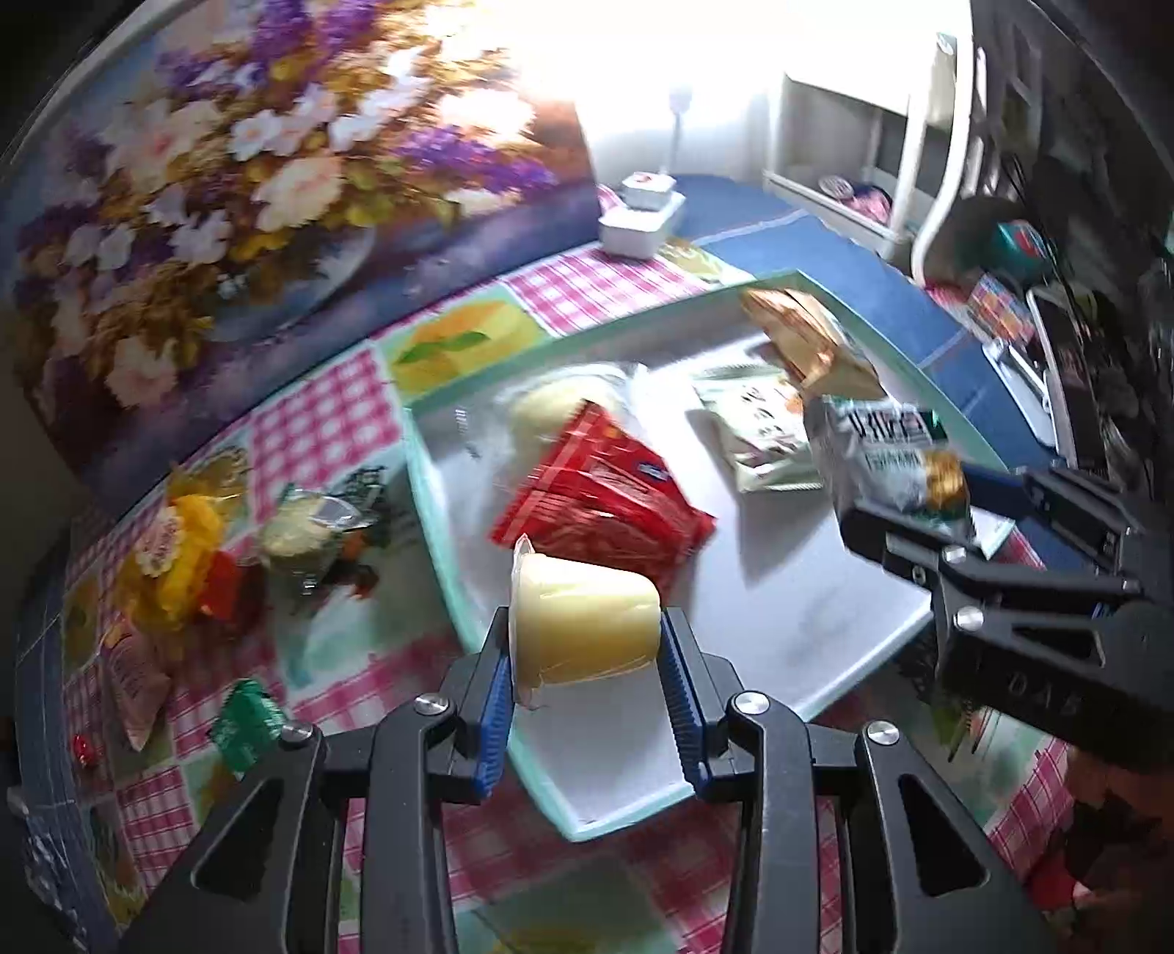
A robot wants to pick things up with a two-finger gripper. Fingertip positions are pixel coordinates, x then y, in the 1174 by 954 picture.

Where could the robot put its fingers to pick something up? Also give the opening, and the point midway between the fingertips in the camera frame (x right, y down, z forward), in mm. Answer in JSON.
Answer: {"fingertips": [[291, 605], [338, 486]], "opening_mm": 79, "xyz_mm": [-157, 22, 227]}

